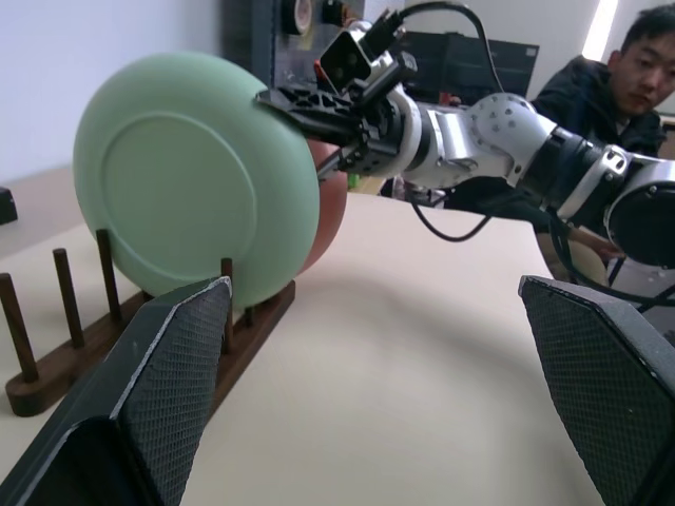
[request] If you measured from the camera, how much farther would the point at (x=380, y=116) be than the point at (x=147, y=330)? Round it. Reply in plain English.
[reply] Along the depth axis, the point at (x=380, y=116) lies beyond the point at (x=147, y=330) by 24 centimetres.
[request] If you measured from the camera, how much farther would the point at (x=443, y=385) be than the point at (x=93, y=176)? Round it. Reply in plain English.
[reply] Along the depth axis, the point at (x=443, y=385) lies beyond the point at (x=93, y=176) by 5 centimetres.
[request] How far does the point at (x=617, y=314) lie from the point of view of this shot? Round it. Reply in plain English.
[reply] The distance from the camera to the point at (x=617, y=314) is 7 centimetres.
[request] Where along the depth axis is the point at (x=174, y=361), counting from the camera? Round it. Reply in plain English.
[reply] The point at (x=174, y=361) appears at a camera distance of 7 centimetres.
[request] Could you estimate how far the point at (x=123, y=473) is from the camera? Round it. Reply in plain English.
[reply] The point at (x=123, y=473) appears at a camera distance of 6 centimetres.
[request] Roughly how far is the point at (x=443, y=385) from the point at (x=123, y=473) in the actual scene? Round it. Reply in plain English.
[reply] The point at (x=443, y=385) and the point at (x=123, y=473) are 29 centimetres apart.
